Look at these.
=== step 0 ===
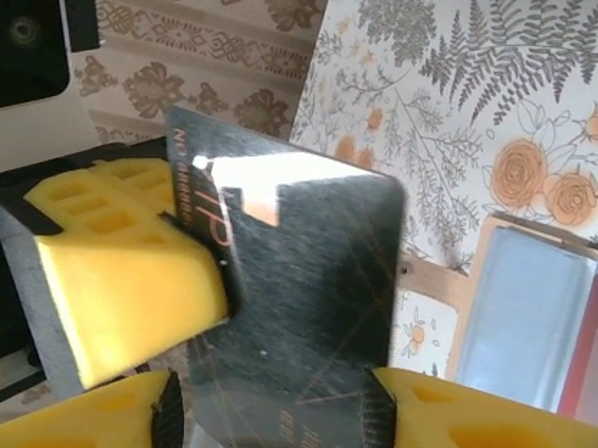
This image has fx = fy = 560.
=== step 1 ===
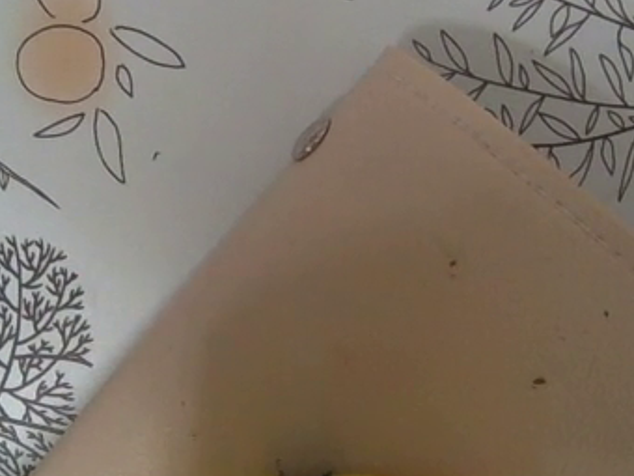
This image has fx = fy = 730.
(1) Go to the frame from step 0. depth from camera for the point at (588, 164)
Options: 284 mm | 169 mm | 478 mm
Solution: 284 mm
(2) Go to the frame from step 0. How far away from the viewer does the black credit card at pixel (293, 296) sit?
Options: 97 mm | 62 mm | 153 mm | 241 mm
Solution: 97 mm
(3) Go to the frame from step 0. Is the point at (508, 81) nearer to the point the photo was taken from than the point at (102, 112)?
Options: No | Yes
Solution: Yes
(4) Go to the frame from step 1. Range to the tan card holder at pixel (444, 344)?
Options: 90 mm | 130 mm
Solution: 90 mm
